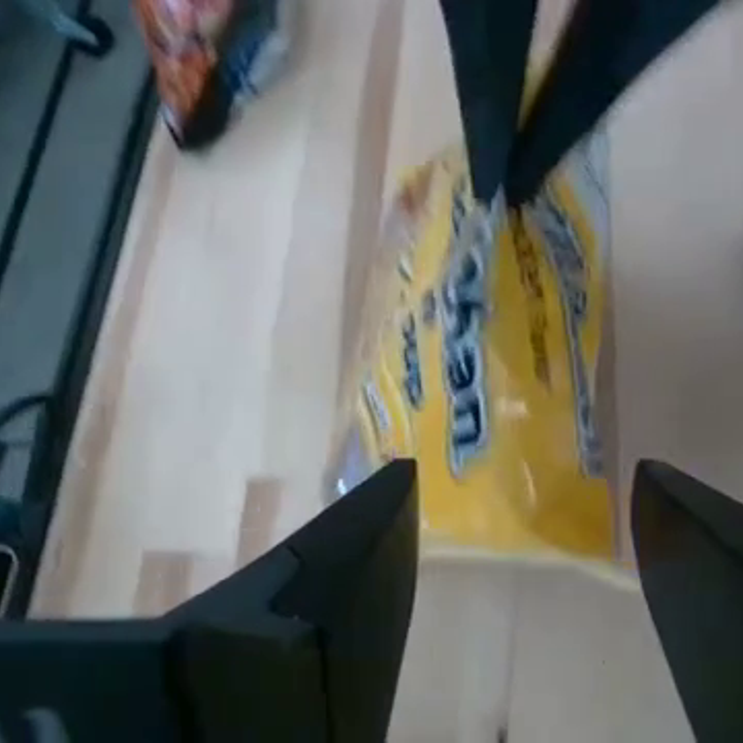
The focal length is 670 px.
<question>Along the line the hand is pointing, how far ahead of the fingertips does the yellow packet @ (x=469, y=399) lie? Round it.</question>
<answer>2 cm</answer>
